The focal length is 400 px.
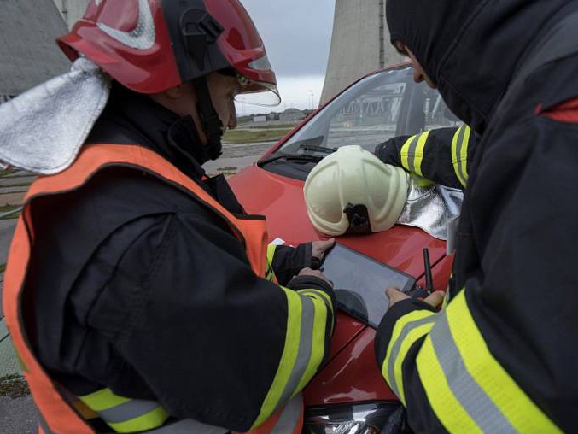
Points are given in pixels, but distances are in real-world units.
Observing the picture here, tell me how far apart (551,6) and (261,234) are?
30.5 inches

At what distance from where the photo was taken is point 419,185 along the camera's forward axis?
1.77 m

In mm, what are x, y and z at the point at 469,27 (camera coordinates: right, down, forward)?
(359, -375, 788)

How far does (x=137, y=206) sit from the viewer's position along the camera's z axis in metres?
0.77

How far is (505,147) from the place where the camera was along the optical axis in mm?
653

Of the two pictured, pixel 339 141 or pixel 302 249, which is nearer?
pixel 302 249

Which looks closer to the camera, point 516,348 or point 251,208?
point 516,348

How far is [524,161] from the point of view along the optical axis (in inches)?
24.8

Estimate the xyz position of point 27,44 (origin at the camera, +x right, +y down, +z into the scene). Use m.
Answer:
(-11.51, -7.59, 18.01)

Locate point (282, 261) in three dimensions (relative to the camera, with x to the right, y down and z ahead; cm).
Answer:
(-2, 16, 146)

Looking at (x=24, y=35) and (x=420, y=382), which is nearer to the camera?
(x=420, y=382)

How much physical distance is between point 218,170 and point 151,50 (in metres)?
7.62

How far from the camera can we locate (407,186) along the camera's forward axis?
1.70 m

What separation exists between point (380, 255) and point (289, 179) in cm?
72

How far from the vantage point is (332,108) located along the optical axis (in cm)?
249

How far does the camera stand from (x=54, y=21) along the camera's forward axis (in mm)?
19534

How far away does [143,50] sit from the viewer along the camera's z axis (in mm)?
975

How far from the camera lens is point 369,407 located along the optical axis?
1.09 meters

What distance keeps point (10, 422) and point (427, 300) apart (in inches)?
89.0

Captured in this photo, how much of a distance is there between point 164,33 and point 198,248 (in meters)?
0.57

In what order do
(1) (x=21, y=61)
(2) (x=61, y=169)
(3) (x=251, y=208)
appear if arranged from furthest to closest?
(1) (x=21, y=61)
(3) (x=251, y=208)
(2) (x=61, y=169)

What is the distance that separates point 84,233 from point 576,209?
2.66 ft

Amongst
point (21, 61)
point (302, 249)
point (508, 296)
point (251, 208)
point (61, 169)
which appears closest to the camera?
point (508, 296)
